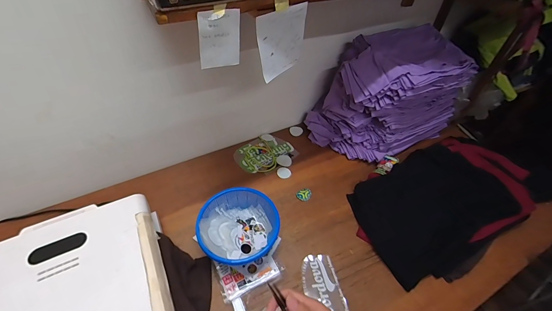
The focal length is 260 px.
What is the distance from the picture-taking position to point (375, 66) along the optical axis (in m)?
0.861

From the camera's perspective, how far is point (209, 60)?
49.4cm

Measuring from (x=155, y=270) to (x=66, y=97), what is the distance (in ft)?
2.363

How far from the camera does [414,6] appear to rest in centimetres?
103.3

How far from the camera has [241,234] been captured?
0.809 metres

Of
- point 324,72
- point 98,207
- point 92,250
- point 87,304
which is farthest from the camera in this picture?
point 324,72

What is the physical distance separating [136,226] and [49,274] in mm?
196

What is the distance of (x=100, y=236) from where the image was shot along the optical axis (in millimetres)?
656

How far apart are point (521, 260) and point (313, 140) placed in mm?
824

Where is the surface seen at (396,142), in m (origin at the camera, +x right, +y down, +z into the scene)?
(0.493, -0.052, 1.057)

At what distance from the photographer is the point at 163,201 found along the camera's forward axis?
928mm

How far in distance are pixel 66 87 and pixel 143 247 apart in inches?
26.25

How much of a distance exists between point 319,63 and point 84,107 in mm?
912

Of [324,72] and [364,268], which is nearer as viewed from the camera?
[364,268]

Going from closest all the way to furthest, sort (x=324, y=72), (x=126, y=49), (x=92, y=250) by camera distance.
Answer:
1. (x=92, y=250)
2. (x=126, y=49)
3. (x=324, y=72)

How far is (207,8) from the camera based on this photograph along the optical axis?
1.428ft

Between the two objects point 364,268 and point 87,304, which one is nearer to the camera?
point 87,304

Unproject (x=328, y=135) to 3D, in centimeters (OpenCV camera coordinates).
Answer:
(22.3, -8.4, 110.2)

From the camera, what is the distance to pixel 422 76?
83.4cm

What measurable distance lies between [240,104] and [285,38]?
551 millimetres

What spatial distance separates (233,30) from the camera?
1.585 feet

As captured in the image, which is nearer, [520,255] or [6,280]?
[6,280]

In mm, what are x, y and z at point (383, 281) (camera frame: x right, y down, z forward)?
(321, 379, 778)
